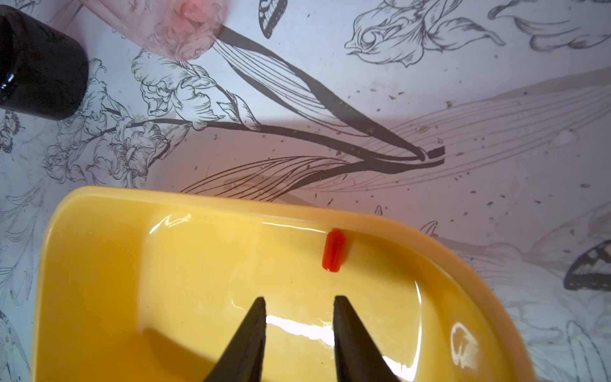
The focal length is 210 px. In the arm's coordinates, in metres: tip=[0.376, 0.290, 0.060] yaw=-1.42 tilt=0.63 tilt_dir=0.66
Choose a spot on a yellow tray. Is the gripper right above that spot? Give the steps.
Yellow tray: at (158, 265)
Going straight down, the gripper lands at: (325, 276)
Offset right in the image: about -0.150 m
Offset up in the image: about -0.008 m, after correcting for the viewing angle (in raw pixels, the point is above the landing spot)
Image right, in the arm's axes = (cos(yaw), sin(yaw)) = (cos(-1.42), sin(-1.42)) = (0.150, -0.989)
Image up, in the arm's axes = (-sin(yaw), cos(yaw)) = (0.989, 0.150)
Move = offset right * image right + offset up * image up = -0.150 * (0.150, -0.989) + (-0.008) * (0.989, 0.150) = (-0.030, 0.147) m
Target = tip + move = (0.376, 0.290) + (-0.030, 0.147) = (0.346, 0.437) m
Length of the move = sqrt((-0.030)^2 + 0.147^2) = 0.150 m
Lined up (within 0.02 m)? 0.150 >= 0.02, so no
